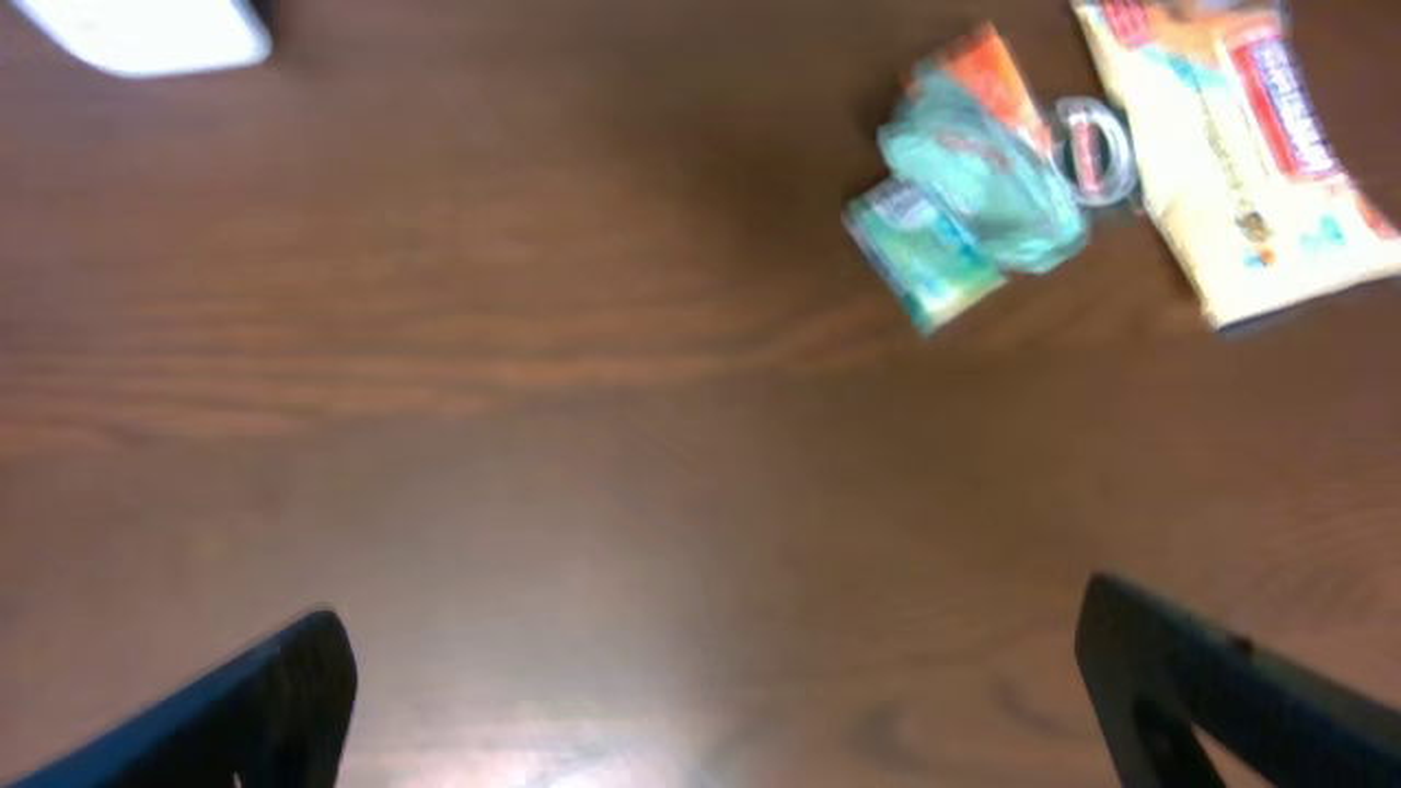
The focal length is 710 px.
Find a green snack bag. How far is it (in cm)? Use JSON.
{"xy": [942, 276], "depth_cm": 38.5}
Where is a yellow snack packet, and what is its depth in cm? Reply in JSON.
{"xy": [1272, 226], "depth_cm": 37.0}
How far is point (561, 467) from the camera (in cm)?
37.7
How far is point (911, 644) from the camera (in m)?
0.384
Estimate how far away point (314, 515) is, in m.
0.363
